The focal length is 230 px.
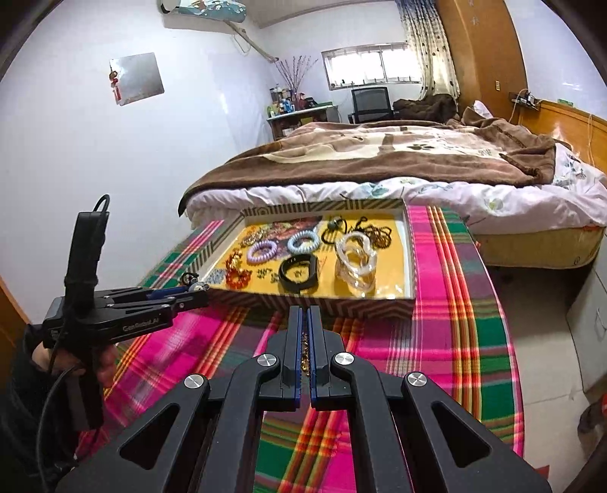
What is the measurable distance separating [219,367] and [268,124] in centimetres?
276.9

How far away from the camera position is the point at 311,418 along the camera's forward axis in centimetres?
16.6

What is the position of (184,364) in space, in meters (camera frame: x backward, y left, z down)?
(-0.237, 0.142, 0.134)

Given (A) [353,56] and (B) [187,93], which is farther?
(A) [353,56]

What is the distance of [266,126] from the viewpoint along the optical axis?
7.871ft

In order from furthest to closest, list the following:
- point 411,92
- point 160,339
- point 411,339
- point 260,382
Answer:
point 411,92
point 160,339
point 411,339
point 260,382

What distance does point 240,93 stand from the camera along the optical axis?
6.341 feet

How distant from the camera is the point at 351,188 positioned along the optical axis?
2.189 feet

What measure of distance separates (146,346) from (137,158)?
1423 mm

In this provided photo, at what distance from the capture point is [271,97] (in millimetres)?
2429

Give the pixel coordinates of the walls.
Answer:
[76,159]

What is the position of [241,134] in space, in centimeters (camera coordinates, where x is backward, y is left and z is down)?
(-205.3, 59.4, -119.5)

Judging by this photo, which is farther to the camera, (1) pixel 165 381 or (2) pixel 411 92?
(2) pixel 411 92

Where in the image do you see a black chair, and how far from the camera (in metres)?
(370, 101), 2.162 metres

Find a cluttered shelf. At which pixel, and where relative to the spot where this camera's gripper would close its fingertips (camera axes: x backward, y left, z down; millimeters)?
(300,112), offset (-2145, 16, -1624)

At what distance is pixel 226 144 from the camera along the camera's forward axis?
6.168 feet

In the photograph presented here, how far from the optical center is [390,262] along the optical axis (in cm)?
30.2

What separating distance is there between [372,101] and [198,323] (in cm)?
278.9

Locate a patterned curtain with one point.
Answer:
[431,53]

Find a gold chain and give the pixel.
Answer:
[304,353]

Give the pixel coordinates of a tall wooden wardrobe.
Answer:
(482,49)

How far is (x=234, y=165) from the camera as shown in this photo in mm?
972

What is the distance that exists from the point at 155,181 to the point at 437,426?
171.5 cm
